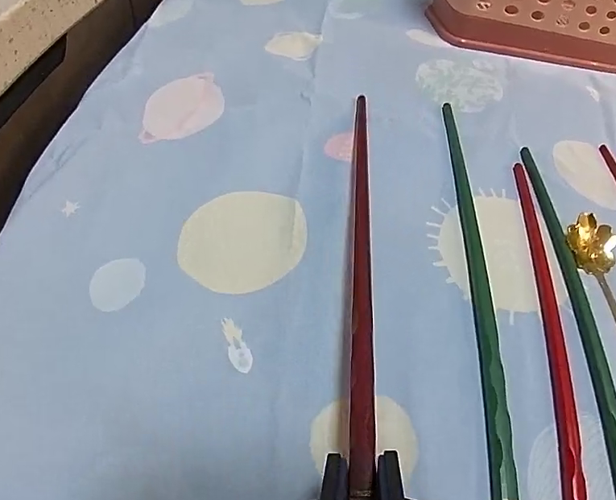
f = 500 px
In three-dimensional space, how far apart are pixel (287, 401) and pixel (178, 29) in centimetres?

26.4 cm

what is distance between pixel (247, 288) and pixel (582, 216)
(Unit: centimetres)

14.6 cm

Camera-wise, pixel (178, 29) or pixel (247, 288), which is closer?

Pixel (247, 288)

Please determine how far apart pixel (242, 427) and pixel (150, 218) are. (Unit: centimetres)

9.9 cm

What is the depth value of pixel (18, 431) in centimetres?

14.7 cm

